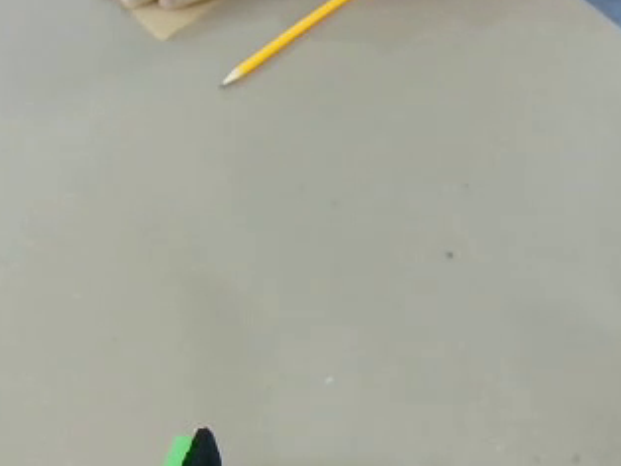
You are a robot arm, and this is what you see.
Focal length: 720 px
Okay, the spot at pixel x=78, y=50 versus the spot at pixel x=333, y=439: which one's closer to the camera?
The spot at pixel x=333, y=439.

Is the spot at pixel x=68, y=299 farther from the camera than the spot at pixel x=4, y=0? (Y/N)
N.

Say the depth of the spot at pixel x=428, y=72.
20.1 inches.

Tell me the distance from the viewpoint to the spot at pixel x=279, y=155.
19.1 inches.

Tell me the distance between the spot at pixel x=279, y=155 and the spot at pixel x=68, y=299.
6.7 inches.

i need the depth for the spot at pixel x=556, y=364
17.0 inches.

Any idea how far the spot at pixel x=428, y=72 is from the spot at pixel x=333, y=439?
10.6 inches.

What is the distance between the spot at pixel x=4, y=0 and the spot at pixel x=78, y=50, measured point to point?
3.7 inches.

